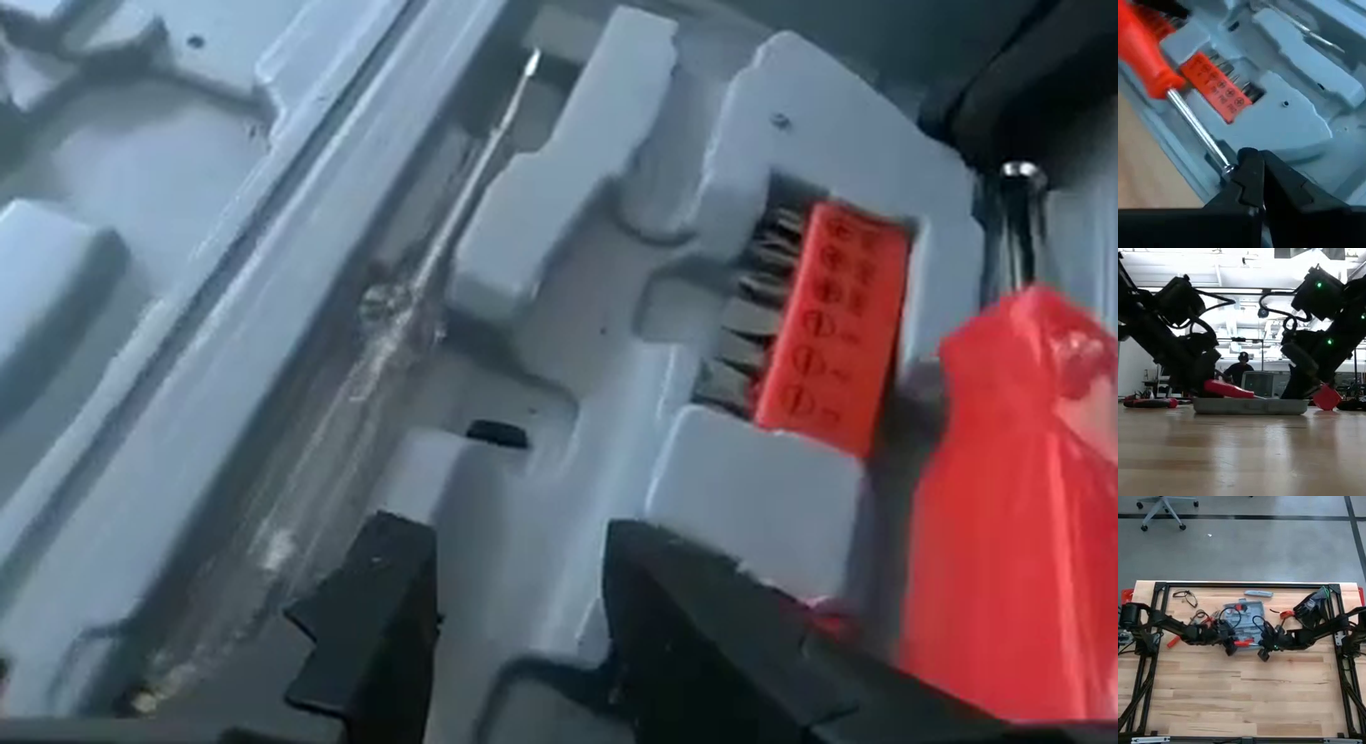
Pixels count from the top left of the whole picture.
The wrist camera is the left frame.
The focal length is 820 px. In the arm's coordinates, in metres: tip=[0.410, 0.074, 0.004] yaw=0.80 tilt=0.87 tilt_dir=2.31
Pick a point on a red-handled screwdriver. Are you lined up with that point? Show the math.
Red-handled screwdriver: pixel (1013, 521)
Going straight down, the gripper lands at: (513, 567)
Error right in the picture ≈ 0.060 m
Error up in the picture ≈ 0.000 m
Picture right, in the arm's axes = (cos(yaw), sin(yaw)) = (cos(0.80), sin(0.80)) = (0.697, 0.717)
Picture up, in the arm's axes = (-sin(yaw), cos(yaw)) = (-0.717, 0.697)
Move = error right · picture right + error up · picture up = 0.060 · (0.697, 0.717) + 0.000 · (-0.717, 0.697) = (0.042, 0.043) m
New position = tip + move = (0.410, 0.074) + (0.042, 0.043) = (0.452, 0.117) m
Distance to move = √(0.042² + 0.043²) = 0.060 m
Lined up (within 0.02 m)? 0.060 ≥ 0.02, so no
